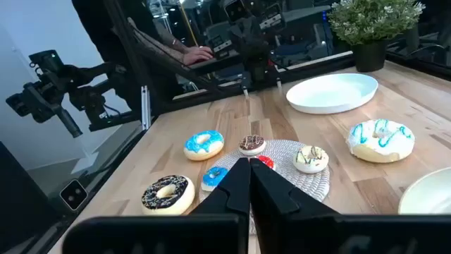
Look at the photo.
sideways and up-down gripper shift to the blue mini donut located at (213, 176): Left by 1.4 in / down by 5.3 in
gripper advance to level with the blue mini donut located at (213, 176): 8.0 in
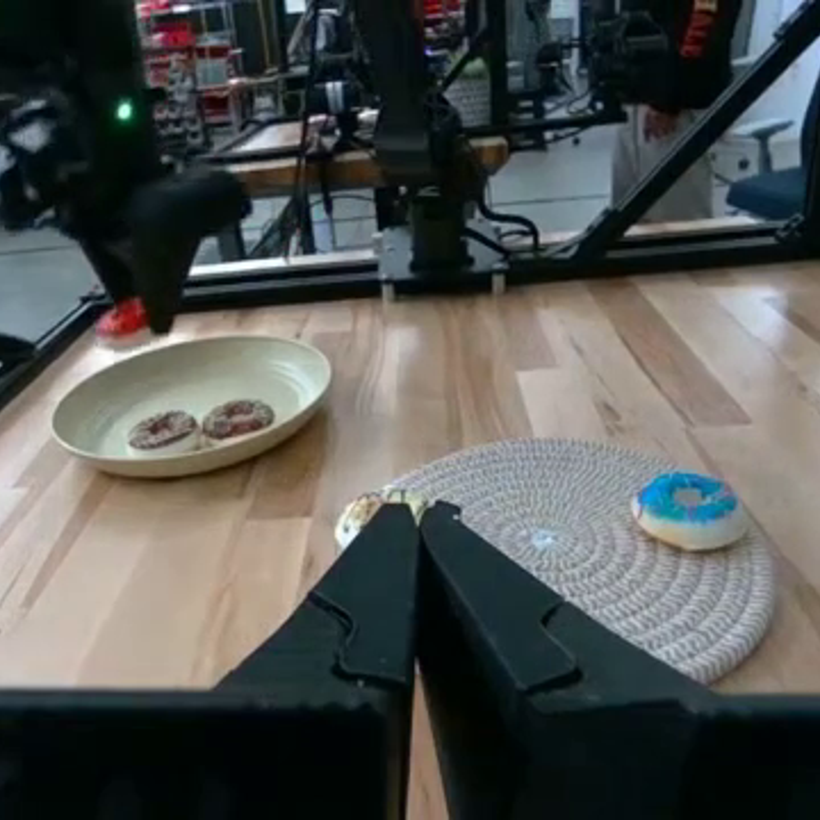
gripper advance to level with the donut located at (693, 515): 8.4 in
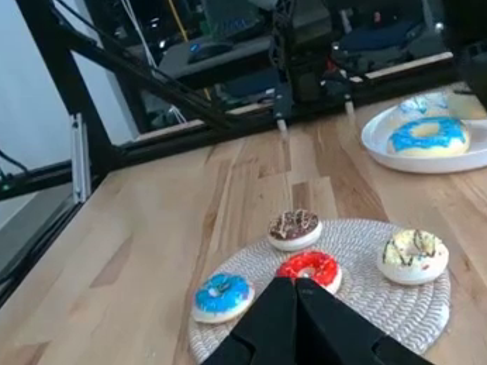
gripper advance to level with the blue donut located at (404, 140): 14.9 in
